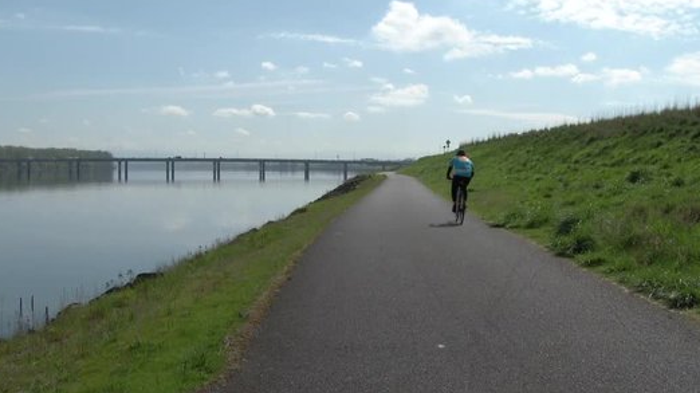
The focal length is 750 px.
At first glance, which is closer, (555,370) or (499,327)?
(555,370)

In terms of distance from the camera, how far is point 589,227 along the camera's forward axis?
13.5 meters

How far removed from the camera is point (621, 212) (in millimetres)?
14875

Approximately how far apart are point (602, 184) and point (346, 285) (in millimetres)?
13607

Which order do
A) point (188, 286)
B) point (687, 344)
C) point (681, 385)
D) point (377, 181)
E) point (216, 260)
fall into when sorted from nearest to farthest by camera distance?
point (681, 385) → point (687, 344) → point (188, 286) → point (216, 260) → point (377, 181)

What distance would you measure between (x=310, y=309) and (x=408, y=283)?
2.04m

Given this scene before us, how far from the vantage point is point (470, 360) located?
6554mm

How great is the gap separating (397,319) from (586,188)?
49.8 feet

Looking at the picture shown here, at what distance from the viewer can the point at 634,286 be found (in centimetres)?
961

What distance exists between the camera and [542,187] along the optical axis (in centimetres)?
2561

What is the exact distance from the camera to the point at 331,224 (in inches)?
809

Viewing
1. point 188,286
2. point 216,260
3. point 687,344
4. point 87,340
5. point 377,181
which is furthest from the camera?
point 377,181

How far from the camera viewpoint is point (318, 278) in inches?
443

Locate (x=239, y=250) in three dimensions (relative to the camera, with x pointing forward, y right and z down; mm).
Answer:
(20036, -2952, 1432)

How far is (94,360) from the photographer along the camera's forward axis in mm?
8790

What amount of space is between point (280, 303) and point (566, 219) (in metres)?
7.76

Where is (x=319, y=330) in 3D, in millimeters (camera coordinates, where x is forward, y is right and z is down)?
(7903, -317, 1414)

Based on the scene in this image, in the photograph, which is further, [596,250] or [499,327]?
[596,250]

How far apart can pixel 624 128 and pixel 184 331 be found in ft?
102

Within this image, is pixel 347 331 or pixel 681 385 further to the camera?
pixel 347 331

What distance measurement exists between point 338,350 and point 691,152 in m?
19.8

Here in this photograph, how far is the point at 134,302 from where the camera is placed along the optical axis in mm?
14998

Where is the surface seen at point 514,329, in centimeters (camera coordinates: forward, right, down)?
(764, 169, 136)
